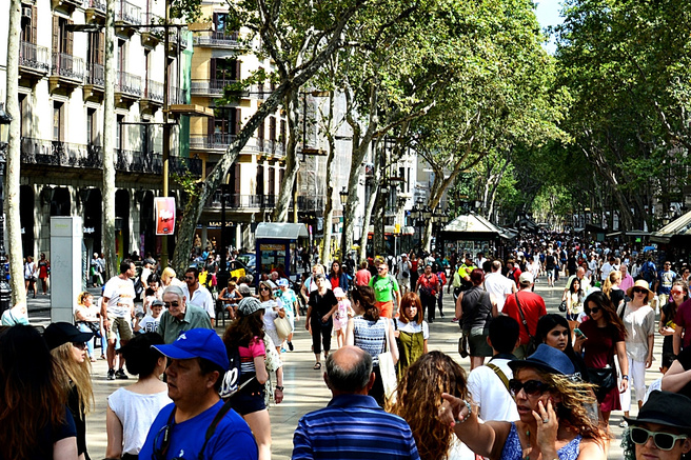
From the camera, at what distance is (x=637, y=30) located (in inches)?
1095

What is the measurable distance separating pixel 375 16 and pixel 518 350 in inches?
845

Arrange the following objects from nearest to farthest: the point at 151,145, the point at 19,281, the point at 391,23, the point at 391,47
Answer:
the point at 19,281
the point at 391,23
the point at 391,47
the point at 151,145

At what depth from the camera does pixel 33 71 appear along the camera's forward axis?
40386 mm

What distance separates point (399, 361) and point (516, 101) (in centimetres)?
3659

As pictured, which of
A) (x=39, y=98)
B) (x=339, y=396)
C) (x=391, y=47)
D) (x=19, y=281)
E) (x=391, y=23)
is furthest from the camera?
(x=39, y=98)

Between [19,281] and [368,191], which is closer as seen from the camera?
[19,281]

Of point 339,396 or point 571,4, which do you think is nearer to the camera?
point 339,396

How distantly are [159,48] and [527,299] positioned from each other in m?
43.6

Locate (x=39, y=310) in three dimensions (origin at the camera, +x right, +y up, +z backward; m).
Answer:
(-7.49, -2.01, -31.80)

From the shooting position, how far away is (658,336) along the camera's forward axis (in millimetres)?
26309

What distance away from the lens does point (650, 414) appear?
3303 mm

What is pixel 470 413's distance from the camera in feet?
16.4

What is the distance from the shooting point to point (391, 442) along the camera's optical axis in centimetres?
450

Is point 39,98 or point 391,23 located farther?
point 39,98

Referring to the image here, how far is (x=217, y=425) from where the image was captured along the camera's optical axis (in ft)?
14.5

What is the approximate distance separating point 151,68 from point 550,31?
54.4 ft

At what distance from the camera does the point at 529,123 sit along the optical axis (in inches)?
1939

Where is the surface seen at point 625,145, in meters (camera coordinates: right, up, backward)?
(14.85, 4.51, -64.08)

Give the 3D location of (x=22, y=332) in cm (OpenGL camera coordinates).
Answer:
(-123, -40, -496)

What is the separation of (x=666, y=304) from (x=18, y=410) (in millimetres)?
14880

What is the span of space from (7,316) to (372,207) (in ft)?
98.0

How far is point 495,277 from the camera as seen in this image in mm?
18615
